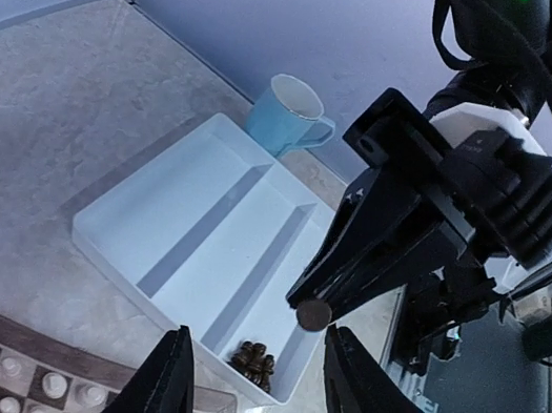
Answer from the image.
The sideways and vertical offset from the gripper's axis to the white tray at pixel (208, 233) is 5.1 centimeters left and 17.1 centimeters down.
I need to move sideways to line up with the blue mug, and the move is 4.2 centimeters right.
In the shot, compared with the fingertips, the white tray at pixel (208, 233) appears higher.
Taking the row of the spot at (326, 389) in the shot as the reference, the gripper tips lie above it.
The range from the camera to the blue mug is 46.5 centimeters.
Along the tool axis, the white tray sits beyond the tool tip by 27.6 centimeters.
